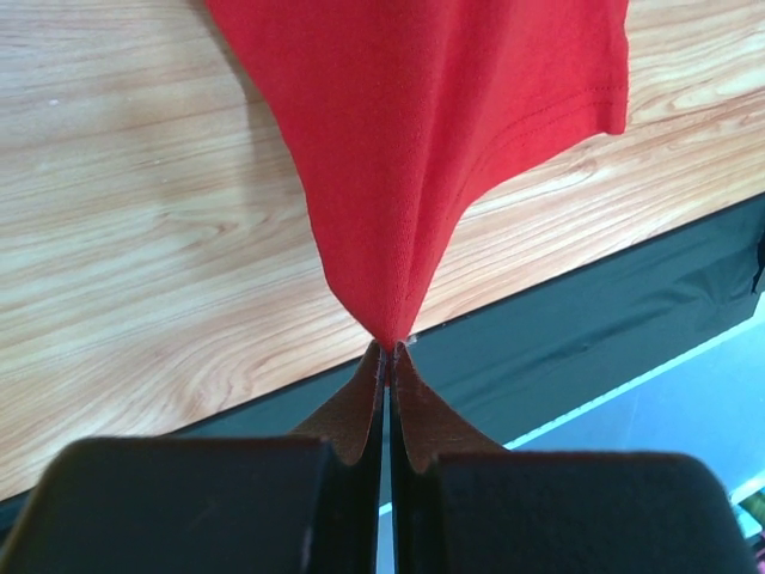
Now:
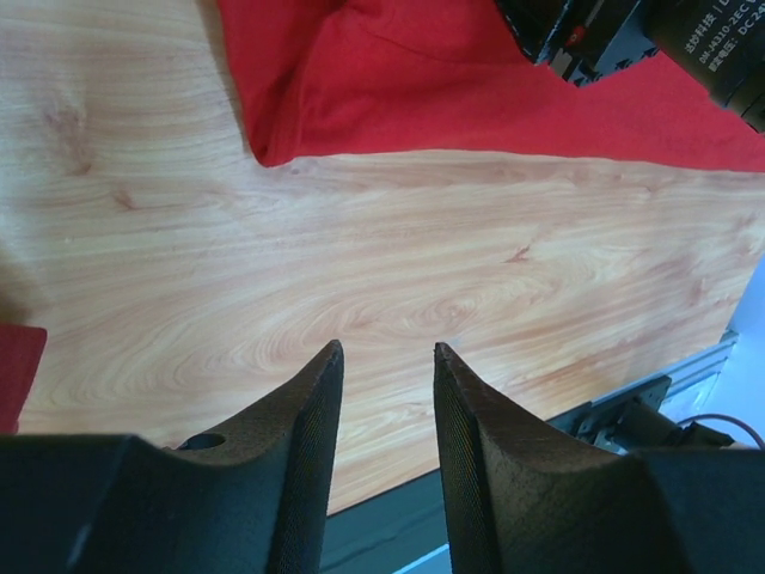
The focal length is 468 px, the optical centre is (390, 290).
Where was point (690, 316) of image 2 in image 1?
out of view
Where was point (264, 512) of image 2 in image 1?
on the gripper
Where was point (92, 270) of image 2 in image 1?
out of view
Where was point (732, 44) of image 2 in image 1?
out of view
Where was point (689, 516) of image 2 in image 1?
on the gripper
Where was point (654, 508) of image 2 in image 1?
on the gripper
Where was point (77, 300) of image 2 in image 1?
out of view
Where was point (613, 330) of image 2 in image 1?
out of view
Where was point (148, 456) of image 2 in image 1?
on the gripper
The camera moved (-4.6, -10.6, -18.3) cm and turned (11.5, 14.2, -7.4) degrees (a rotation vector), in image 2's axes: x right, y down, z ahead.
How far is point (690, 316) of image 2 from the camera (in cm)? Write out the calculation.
In image 1: out of view, so can't triangulate
Estimated depth ~ 59.3 cm
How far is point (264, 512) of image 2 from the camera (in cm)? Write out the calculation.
In image 1: it moves with the camera, so can't triangulate
Estimated depth ~ 5.7 cm
